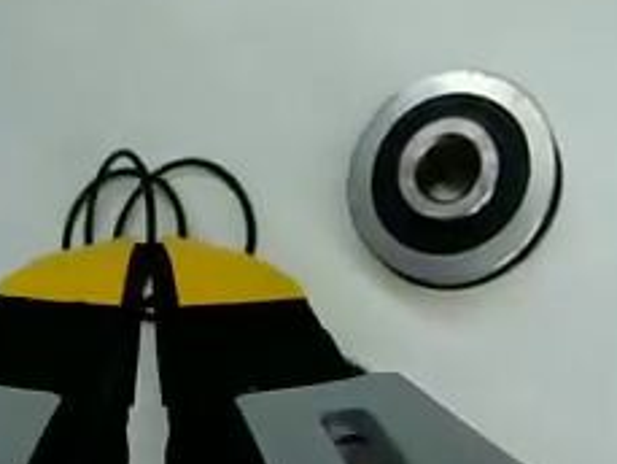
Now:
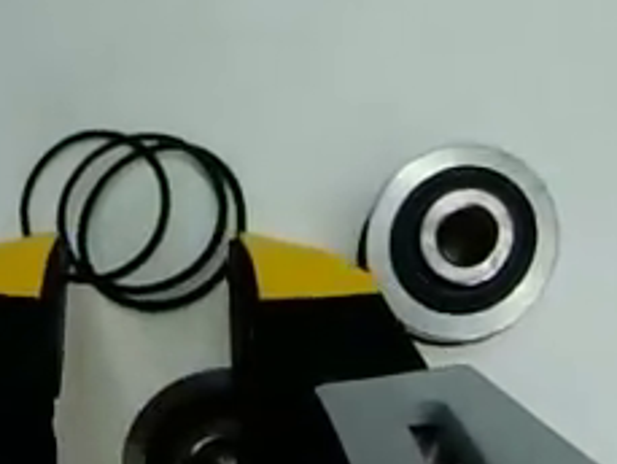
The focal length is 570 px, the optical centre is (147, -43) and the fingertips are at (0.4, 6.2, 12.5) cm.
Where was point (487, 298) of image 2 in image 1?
[485, 229]
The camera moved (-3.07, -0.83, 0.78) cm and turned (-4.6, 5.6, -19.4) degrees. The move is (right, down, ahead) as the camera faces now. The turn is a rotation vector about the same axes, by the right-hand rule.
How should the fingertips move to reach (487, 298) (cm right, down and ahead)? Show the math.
Same point in image 1: (485, 229)
Lens distortion: too large to triangulate
Depth by eye ≈ 7.9 cm
Right of the camera ≈ 6.4 cm
Down from the camera ≈ 6.4 cm
From the fingertips = (right, down, depth) - fingertips = (6.4, 6.4, 7.9) - (0.4, 6.2, 12.5) = (6.0, 0.2, -4.6) cm
Would closing now pinch that exact spot? no
